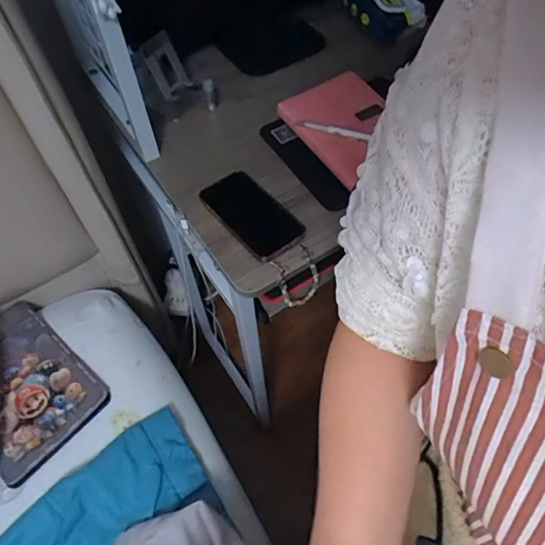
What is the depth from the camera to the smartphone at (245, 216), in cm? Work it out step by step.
Opposite edges: (218, 180), (288, 249)
True span across the line of sight ≈ 14.2 cm
Apparent span = √((288 - 218)² + (249 - 180)²) = 98 px
Focal length ≈ 490 px
Distance from the camera = focal length × true span / apparent span = 490 × 14.2 / 98 = 71.0 cm
